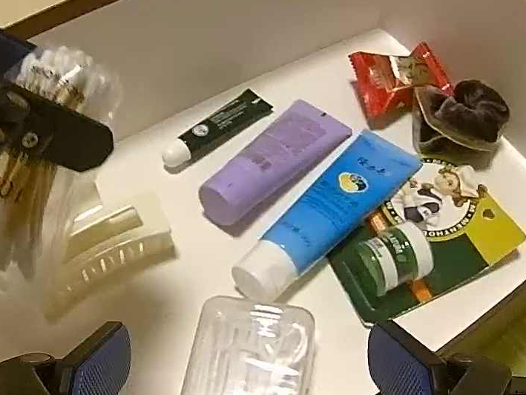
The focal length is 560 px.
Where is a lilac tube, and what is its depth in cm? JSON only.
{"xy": [275, 163], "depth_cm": 32.7}
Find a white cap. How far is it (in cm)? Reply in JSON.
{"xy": [263, 270], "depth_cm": 28.1}
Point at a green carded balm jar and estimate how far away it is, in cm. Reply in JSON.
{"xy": [423, 249], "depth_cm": 28.0}
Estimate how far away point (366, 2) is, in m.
0.40
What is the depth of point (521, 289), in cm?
17.2
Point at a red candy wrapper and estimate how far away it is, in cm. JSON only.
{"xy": [398, 78], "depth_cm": 35.6}
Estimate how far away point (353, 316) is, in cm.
29.2
